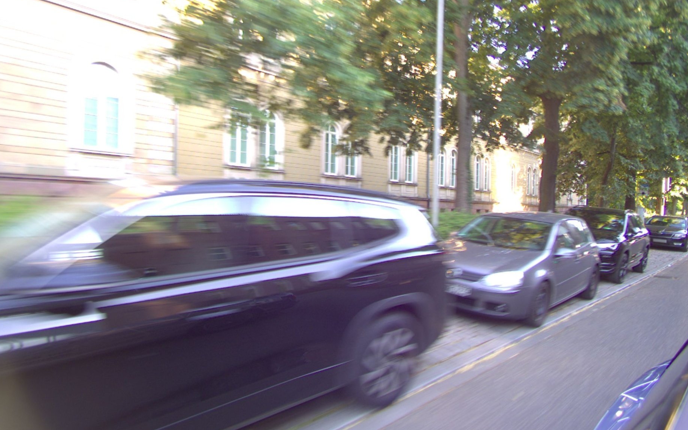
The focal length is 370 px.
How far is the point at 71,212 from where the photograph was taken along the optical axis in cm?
197

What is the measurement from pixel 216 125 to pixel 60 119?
10.3 m

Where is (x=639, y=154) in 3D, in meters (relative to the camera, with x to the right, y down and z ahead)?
(16.98, -3.35, 21.85)

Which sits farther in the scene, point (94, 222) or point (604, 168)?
point (604, 168)

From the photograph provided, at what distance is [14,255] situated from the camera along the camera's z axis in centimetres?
165

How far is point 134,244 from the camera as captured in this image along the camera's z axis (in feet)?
10.1

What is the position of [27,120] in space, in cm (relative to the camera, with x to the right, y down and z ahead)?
(-1110, -316, 1268)

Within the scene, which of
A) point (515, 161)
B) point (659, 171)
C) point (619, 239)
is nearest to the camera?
point (619, 239)

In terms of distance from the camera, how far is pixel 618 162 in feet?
81.1

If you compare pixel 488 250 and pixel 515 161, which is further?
pixel 515 161

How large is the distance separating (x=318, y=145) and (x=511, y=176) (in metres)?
26.9

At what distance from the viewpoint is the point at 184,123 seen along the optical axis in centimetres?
1690

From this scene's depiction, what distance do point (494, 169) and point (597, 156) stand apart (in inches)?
478

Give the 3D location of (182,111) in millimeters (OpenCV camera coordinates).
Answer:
(-2008, -1241, 4550)

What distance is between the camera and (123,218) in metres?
1.82

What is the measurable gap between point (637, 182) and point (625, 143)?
2857 mm

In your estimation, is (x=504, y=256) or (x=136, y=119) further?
(x=136, y=119)

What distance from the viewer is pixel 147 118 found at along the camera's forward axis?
15331 mm

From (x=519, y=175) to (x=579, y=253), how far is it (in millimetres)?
39934

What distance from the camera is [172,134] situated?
15919 mm

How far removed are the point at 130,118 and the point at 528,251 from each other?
15.4 meters

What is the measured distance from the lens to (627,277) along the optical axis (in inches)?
339

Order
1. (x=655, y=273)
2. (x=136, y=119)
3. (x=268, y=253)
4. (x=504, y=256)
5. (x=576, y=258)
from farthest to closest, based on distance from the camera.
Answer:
(x=136, y=119) > (x=655, y=273) > (x=576, y=258) > (x=504, y=256) > (x=268, y=253)
